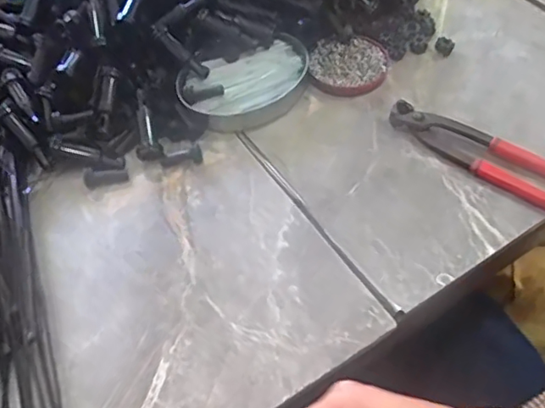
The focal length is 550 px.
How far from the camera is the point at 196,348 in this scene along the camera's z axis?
407mm

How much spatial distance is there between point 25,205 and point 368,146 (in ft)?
1.018

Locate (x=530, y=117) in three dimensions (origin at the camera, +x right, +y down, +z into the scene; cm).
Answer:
(23.9, -8.0, 51.2)

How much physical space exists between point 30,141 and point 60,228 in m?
0.096

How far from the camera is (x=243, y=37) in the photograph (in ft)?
1.837

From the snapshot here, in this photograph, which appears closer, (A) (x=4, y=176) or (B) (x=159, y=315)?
(B) (x=159, y=315)

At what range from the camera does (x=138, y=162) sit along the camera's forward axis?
511mm

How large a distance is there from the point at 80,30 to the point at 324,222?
1.010 feet

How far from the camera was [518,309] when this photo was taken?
606 mm

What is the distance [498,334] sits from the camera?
527mm

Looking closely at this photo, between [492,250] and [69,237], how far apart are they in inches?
13.68

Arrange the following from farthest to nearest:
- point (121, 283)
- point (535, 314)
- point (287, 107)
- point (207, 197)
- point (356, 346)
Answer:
point (535, 314) > point (287, 107) > point (207, 197) > point (121, 283) > point (356, 346)

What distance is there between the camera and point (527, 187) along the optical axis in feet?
1.511

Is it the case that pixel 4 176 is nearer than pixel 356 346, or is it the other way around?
pixel 356 346

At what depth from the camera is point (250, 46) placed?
0.564m

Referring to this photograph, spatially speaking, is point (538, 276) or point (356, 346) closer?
point (356, 346)

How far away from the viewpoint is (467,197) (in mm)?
468

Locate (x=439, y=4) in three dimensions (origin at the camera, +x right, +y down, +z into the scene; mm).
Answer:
(188, -225, 624)

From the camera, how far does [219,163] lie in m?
0.513

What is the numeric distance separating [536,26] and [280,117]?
0.960 ft

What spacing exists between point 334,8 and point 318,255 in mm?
283

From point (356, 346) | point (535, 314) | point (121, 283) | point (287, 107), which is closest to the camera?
point (356, 346)

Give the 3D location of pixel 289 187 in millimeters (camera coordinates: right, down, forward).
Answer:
(15, -15, 493)
